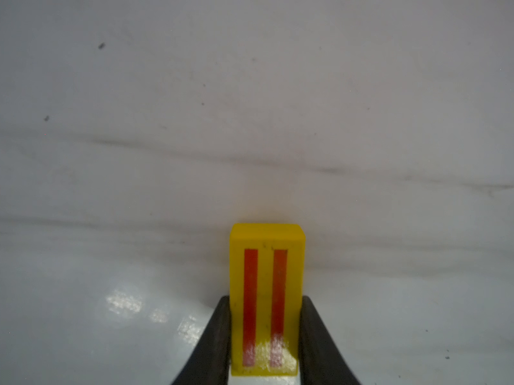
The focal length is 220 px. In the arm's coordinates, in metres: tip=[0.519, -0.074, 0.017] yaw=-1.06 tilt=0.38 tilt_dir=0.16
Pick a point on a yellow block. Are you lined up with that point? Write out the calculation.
Yellow block: at (266, 267)
Spot straight below the gripper: (265, 309)
Offset right in the picture: about -0.002 m
Offset up in the picture: about 0.025 m
Picture right, in the arm's axes = (cos(yaw), sin(yaw)) = (cos(-1.06), sin(-1.06)) = (0.489, -0.872)
Picture up, in the arm's axes = (-sin(yaw), cos(yaw)) = (0.872, 0.489)
Move = offset right * picture right + offset up * picture up = -0.002 * (0.489, -0.872) + 0.025 * (0.872, 0.489) = (0.021, 0.014) m
New position = tip + move = (0.519, -0.074) + (0.021, 0.014) = (0.540, -0.060) m
Distance to move = sqrt(0.021^2 + 0.014^2) = 0.025 m
Lined up (within 0.02 m)? 0.025 >= 0.02, so no
